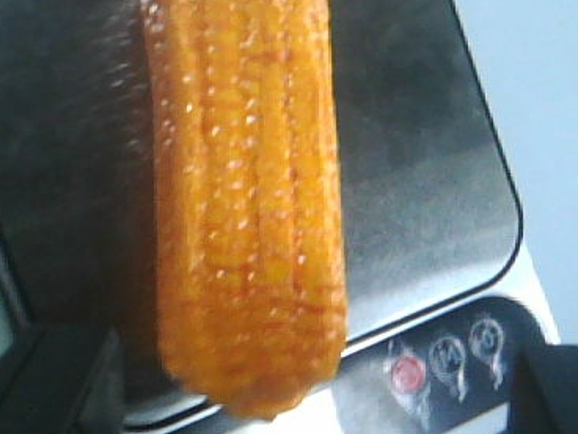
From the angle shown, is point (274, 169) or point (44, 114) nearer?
point (274, 169)

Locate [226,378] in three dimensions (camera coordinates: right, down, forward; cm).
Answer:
(-1.2, 3.2, 15.7)

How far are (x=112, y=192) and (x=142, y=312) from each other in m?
0.029

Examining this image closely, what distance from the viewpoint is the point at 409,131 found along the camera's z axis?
0.699ft

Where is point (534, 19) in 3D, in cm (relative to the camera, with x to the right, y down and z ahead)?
(8.9, -7.2, 27.6)

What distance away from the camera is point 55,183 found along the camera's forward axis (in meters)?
0.183

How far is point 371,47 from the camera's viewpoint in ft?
0.692

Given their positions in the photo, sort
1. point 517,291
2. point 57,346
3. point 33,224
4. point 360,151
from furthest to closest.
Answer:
point 517,291
point 360,151
point 33,224
point 57,346

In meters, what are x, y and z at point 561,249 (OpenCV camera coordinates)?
(0.098, 0.012, 0.272)

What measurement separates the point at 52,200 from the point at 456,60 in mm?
117

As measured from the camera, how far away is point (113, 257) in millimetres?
186

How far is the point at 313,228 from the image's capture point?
0.163m

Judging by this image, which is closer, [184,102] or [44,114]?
[184,102]

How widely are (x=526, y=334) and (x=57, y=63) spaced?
156mm

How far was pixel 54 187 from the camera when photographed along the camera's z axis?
0.183 m

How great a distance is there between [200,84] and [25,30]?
0.051 meters

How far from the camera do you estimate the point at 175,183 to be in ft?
0.526

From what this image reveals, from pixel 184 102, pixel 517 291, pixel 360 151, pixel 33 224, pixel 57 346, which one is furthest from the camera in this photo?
pixel 517 291

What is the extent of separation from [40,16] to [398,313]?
0.117m

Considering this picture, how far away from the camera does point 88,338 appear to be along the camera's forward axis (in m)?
0.105

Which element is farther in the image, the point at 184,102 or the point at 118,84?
the point at 118,84

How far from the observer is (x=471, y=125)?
219mm
